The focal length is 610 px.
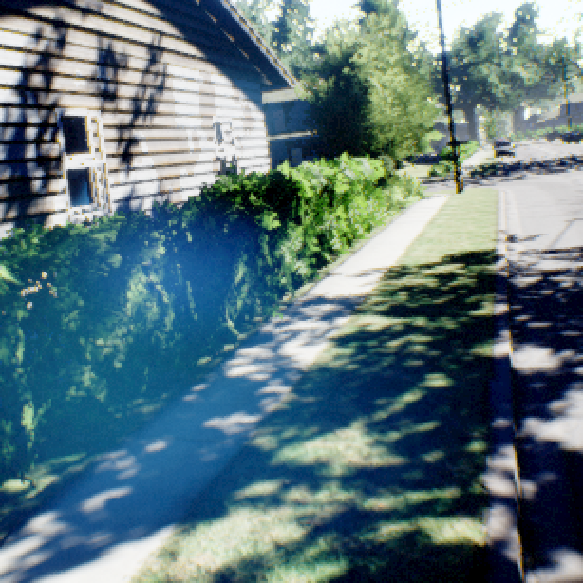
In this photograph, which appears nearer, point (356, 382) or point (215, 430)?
point (215, 430)

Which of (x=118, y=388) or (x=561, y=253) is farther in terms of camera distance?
(x=561, y=253)

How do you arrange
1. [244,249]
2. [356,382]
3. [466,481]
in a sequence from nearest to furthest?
1. [466,481]
2. [356,382]
3. [244,249]

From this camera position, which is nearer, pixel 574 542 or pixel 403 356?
pixel 574 542

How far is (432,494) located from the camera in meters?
4.65

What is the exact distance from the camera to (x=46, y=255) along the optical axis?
5629 millimetres

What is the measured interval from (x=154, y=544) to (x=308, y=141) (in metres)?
54.6

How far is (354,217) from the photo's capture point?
50.7 feet

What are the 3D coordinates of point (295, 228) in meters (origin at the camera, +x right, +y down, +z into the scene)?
(0.04, -1.29, 12.18)

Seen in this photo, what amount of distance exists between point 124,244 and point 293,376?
2405 millimetres

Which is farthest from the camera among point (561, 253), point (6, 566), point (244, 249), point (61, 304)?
point (561, 253)

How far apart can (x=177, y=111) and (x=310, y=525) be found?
27.3 feet

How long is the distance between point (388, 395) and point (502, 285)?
15.6 ft

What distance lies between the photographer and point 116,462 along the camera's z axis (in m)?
5.42

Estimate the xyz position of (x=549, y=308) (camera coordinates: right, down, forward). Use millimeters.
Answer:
(3541, 144, 9254)

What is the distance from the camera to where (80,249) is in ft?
19.0

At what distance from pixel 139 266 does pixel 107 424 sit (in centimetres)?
166

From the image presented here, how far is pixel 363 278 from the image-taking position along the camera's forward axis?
11.9 m

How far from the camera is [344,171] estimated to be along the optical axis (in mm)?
14929

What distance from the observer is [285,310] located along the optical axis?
33.0 ft

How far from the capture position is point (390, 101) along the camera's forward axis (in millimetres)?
19206

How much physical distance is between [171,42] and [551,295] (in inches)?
301

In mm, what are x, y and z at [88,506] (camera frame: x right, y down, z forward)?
(-1558, 1586, 4772)
